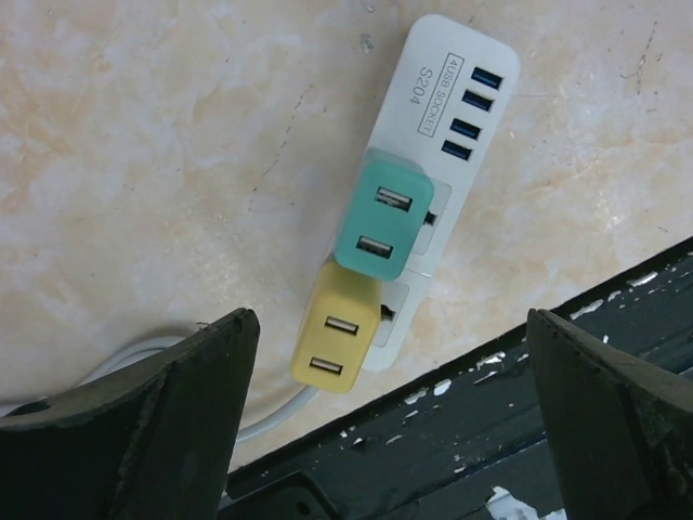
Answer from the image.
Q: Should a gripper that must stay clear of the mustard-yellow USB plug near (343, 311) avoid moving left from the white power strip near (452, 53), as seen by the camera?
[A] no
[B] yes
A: [B]
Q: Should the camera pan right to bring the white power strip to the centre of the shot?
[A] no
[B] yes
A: [B]
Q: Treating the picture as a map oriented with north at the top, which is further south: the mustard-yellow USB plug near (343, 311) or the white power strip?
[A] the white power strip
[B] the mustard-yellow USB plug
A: [B]
